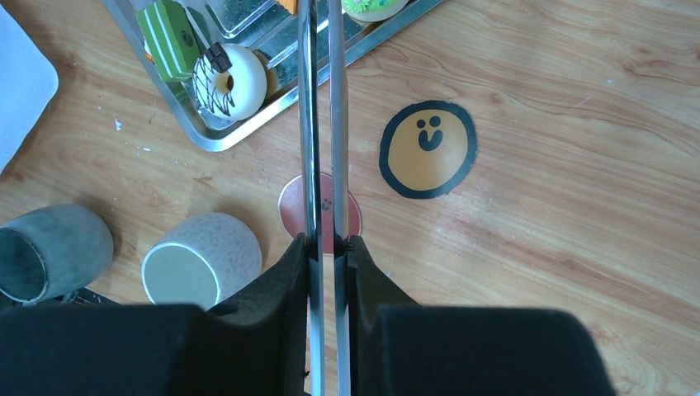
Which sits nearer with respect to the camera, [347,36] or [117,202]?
[347,36]

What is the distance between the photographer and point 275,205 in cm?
36.5

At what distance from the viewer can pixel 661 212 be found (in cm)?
28.7

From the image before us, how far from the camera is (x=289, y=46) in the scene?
32.3cm

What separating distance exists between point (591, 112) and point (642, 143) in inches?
1.83

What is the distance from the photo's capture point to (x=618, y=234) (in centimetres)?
29.8

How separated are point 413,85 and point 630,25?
0.536 feet

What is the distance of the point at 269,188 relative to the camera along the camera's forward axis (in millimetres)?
362

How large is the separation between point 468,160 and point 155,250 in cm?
28.3

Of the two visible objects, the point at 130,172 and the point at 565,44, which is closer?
the point at 565,44

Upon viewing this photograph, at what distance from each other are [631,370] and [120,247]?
55.3cm

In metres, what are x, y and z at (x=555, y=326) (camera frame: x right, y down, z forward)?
(0.020, 0.012, 0.034)

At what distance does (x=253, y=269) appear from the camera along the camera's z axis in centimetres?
33.8

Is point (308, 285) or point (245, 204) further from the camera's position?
point (245, 204)

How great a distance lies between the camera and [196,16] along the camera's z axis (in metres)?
0.336

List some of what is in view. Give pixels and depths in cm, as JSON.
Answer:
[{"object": "yellow smiley disc", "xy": [428, 149], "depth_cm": 31.6}]

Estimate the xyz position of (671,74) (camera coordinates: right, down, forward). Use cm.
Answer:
(24.3, -9.1, 26.4)

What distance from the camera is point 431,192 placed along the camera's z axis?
0.324m
